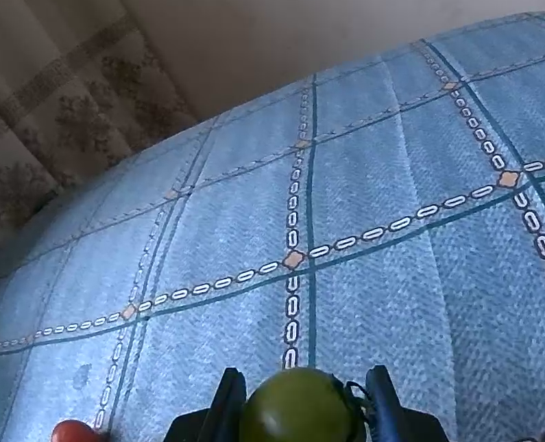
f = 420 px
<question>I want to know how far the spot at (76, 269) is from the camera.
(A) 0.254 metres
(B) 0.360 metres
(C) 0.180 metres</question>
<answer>B</answer>
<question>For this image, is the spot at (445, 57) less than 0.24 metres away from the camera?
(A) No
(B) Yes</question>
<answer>A</answer>
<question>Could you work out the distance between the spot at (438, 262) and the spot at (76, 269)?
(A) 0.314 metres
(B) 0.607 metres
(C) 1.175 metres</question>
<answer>A</answer>
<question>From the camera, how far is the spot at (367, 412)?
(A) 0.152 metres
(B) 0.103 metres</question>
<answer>B</answer>
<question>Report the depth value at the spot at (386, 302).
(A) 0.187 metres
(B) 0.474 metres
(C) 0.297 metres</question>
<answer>A</answer>
